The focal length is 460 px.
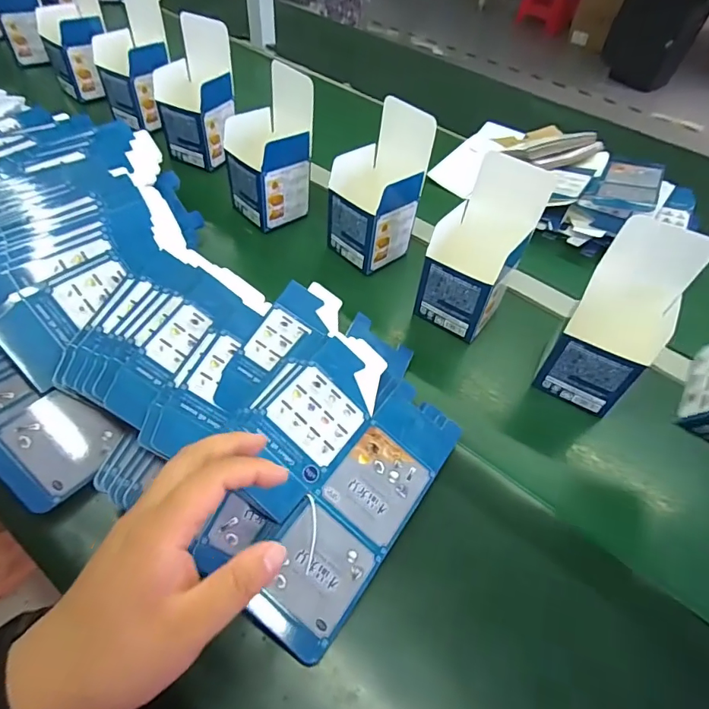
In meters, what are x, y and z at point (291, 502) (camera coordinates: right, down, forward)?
(-0.052, 0.122, 0.379)

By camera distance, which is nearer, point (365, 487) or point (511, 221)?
point (365, 487)

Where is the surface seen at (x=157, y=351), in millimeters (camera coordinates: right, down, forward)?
(-175, -3, 408)

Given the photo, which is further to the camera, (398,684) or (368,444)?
(368,444)

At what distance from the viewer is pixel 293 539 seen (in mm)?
363

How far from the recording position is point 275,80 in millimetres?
597

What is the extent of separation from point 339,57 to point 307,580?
1.33 metres

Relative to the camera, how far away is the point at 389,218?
566 mm

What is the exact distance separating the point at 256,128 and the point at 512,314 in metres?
0.43

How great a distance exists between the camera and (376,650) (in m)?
0.35

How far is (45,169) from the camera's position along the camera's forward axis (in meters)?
0.50

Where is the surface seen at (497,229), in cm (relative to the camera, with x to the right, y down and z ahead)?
(16.0, -14.1, 51.5)

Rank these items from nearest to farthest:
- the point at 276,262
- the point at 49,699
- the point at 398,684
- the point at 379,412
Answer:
1. the point at 49,699
2. the point at 398,684
3. the point at 379,412
4. the point at 276,262

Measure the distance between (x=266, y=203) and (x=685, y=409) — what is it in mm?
522

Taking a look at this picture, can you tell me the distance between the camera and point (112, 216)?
0.46 metres

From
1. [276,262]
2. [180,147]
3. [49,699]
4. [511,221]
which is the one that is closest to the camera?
[49,699]

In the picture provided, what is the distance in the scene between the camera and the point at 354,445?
41.4 cm

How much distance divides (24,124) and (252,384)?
1.689 ft

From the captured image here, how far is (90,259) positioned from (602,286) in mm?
494

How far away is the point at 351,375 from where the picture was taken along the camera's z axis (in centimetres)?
43.9

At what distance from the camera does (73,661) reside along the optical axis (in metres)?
0.21

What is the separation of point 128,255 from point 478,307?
0.37 m

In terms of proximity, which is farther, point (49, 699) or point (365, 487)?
point (365, 487)
